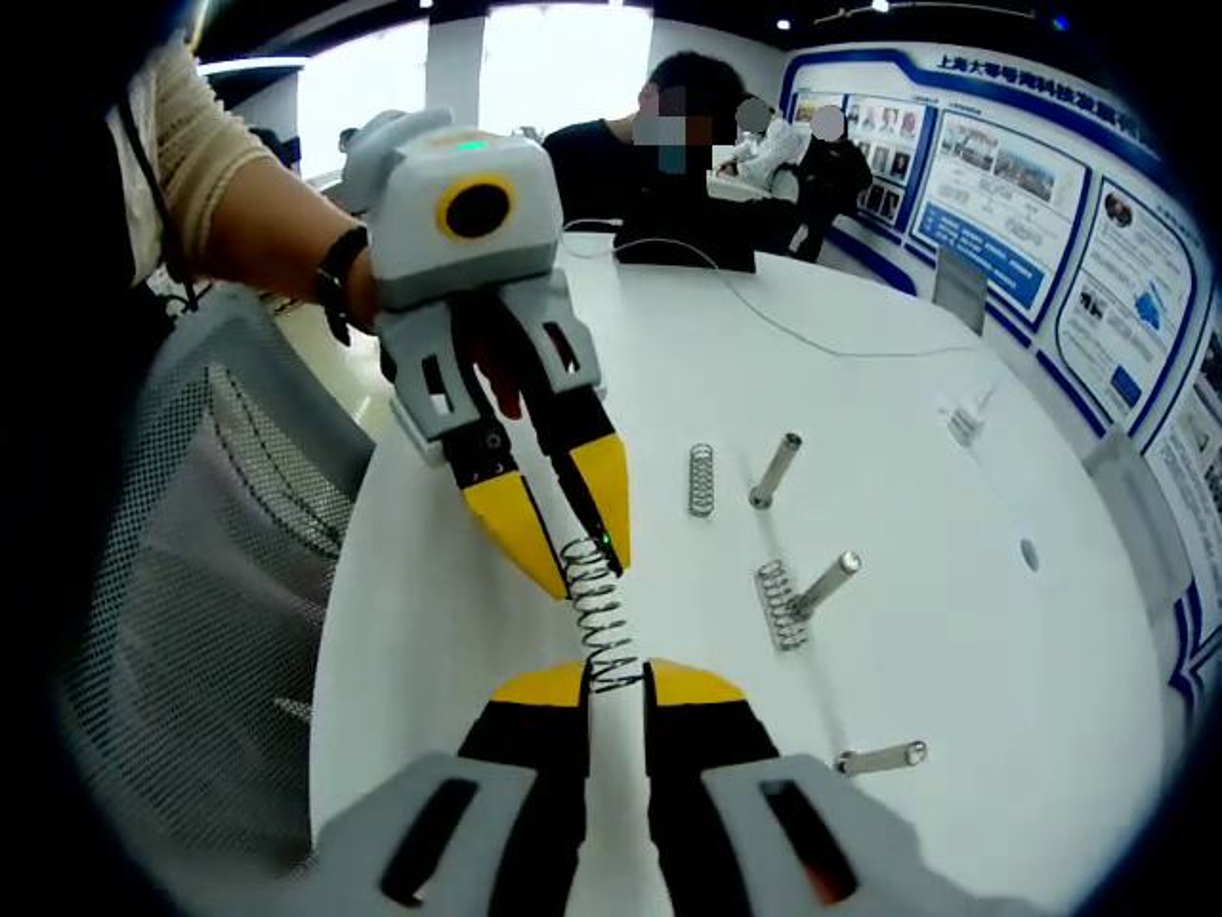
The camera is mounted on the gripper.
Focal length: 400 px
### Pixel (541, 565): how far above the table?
Its height is 3.2 inches.

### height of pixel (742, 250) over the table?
It's 1.4 inches up.

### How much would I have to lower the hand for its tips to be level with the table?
The drop is 2.5 inches.

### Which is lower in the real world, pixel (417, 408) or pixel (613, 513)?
Pixel (613, 513) is lower.

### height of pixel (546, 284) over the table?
Its height is 5.0 inches.

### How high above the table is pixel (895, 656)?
It's 0.0 inches up.

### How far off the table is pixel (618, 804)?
Its height is 0.0 inches.

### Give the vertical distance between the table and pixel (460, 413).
It's 4.2 inches up.

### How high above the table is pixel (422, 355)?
Its height is 4.7 inches.

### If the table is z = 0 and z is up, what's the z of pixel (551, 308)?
Its height is 4.8 inches.

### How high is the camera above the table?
It's 7.7 inches up.

